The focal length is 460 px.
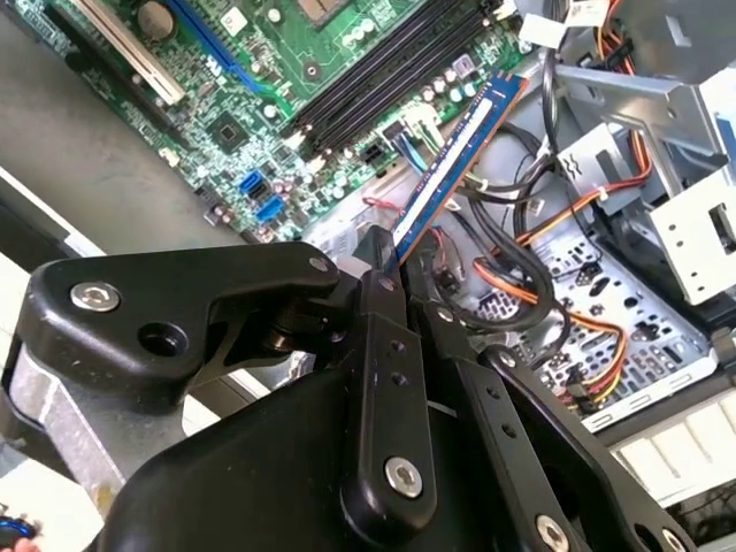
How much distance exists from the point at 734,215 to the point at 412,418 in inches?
7.98

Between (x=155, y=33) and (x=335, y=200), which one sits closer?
(x=155, y=33)

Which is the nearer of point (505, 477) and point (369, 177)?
point (505, 477)

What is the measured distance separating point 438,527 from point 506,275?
0.29 meters

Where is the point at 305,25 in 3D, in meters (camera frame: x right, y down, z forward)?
(-0.038, -0.156, 0.283)

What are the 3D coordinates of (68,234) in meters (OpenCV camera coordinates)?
(-0.121, -0.017, 0.184)

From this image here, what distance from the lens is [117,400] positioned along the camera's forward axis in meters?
0.07

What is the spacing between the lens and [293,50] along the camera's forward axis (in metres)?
0.29

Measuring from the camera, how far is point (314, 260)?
0.369 ft

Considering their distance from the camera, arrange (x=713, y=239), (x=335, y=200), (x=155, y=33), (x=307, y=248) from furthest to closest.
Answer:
(x=335, y=200) → (x=155, y=33) → (x=713, y=239) → (x=307, y=248)

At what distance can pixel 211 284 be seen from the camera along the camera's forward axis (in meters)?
0.09

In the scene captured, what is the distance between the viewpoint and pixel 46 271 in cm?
6.9

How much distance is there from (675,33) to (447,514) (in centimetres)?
28.8

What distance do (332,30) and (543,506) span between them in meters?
0.29

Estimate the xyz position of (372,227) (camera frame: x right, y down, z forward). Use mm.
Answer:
(2, -17, 159)

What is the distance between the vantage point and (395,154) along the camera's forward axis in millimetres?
322

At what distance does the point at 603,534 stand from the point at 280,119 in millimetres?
294

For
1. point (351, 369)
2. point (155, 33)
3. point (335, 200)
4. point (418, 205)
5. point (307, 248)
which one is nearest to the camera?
point (351, 369)

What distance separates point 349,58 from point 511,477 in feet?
0.93

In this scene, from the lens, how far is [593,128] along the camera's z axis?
0.990ft

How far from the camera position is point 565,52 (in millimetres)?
295

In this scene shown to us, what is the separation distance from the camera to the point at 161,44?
0.28 m

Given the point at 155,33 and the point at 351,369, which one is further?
the point at 155,33
